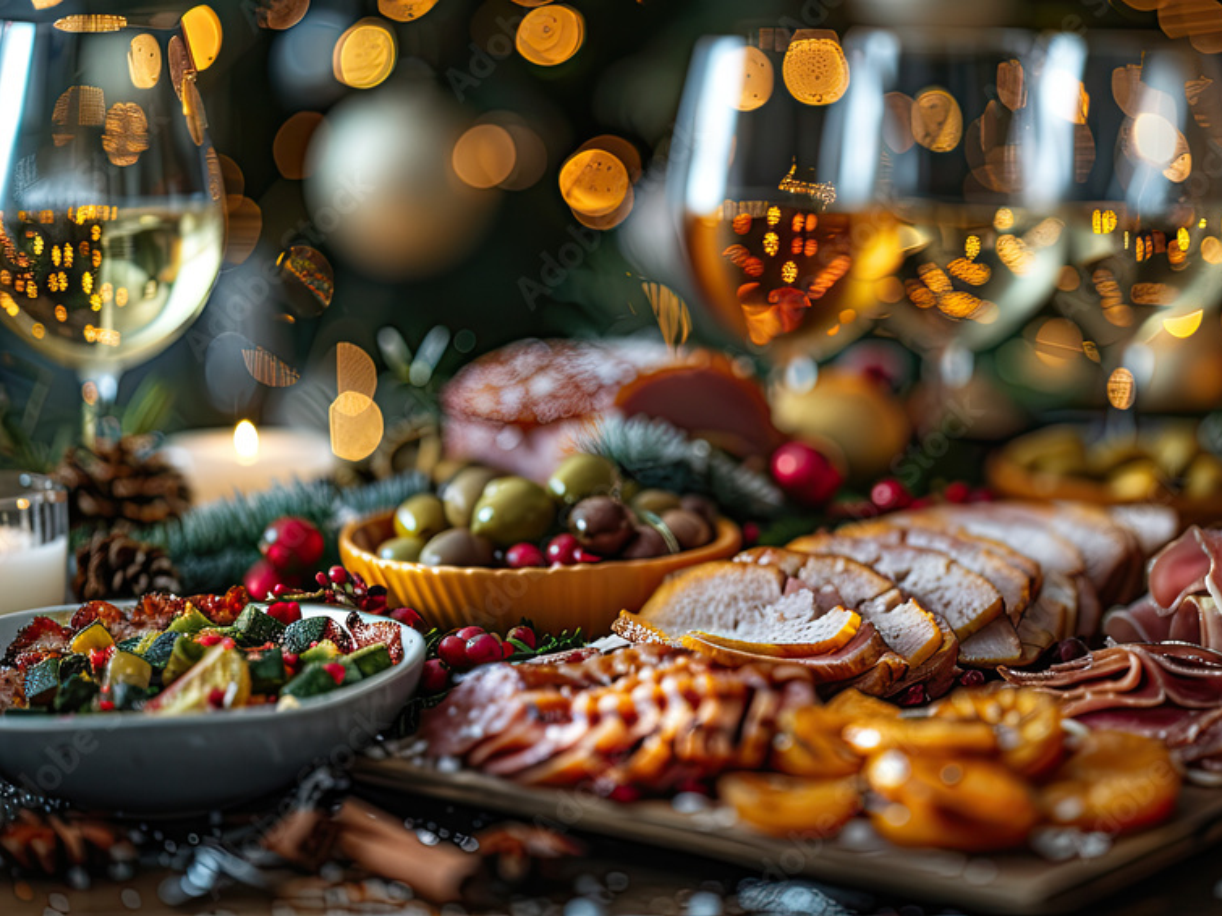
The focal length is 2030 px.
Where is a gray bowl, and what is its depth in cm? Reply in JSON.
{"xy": [159, 745], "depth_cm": 56.2}
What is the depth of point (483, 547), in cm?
72.2
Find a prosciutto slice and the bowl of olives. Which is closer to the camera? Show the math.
Prosciutto slice: pixel (1205, 701), depth ~ 61.0 cm
Bowl of olives: pixel (534, 547), depth ~ 72.6 cm
Depths: 61.0 < 72.6
Closer: prosciutto slice
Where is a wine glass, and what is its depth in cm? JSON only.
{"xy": [94, 196], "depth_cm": 69.3}
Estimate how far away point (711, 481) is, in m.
0.816
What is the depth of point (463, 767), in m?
0.587
